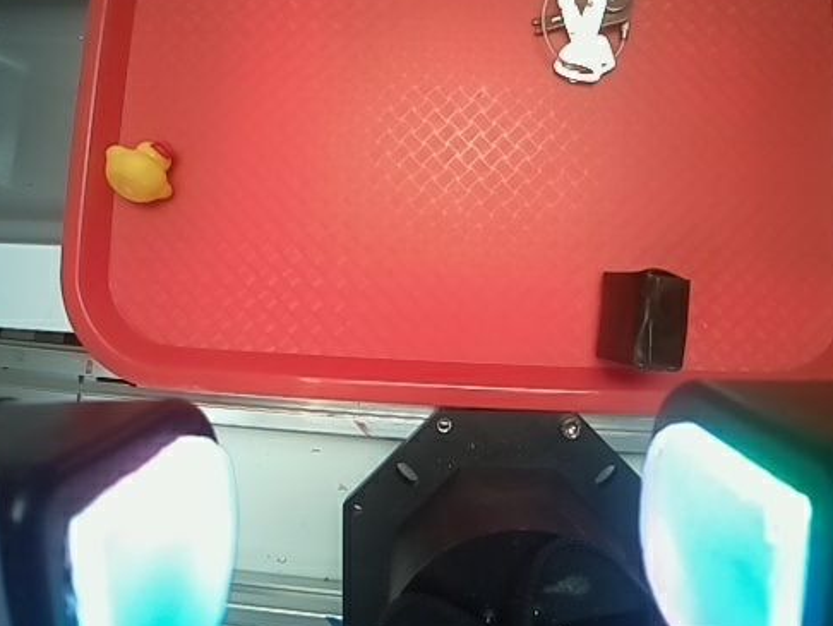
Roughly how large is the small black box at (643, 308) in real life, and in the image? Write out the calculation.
Physical span ≈ 4.1 cm
Edges: (639, 368), (647, 269)
Span in pixels = sqrt((647 - 639)^2 + (368 - 269)^2) = 99 px
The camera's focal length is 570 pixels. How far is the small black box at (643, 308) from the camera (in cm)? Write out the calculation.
Depth = focal length * physical span / span in pixels = 570 * 4.1 / 99 = 23.6 cm
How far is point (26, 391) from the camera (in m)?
0.303
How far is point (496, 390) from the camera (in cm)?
26.8
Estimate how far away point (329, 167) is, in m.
0.294
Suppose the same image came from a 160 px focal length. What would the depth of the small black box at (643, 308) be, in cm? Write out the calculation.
Depth = focal length * physical span / span in pixels = 160 * 4.1 / 99 = 6.6 cm
